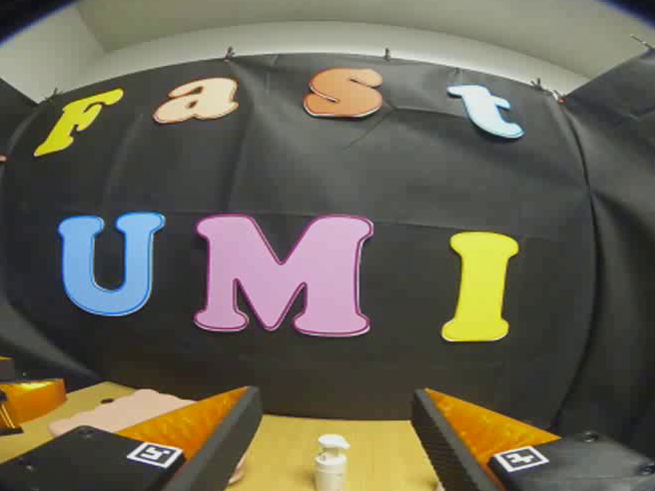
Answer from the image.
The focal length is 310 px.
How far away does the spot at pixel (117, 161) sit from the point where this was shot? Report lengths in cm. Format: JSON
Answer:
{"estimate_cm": 57.1}
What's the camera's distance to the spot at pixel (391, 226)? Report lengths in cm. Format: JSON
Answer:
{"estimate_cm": 59.5}
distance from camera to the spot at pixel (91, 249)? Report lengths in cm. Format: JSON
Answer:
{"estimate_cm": 56.0}
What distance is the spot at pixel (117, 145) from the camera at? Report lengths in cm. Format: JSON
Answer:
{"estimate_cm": 56.3}
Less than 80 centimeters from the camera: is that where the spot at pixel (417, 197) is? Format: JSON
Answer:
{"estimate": true}
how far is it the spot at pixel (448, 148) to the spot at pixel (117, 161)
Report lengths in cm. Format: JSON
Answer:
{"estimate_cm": 78.6}
